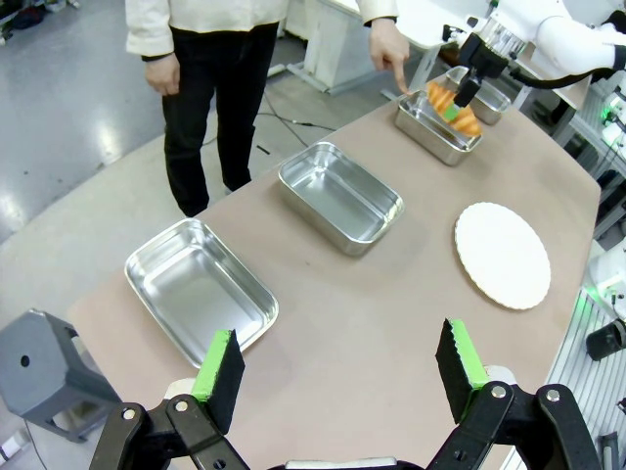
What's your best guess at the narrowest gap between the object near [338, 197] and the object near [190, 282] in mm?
126

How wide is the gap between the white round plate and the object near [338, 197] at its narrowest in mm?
114

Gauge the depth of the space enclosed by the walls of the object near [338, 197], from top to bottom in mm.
50

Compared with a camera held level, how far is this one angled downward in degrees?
56

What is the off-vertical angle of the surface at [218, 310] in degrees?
88

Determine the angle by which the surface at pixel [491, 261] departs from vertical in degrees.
87

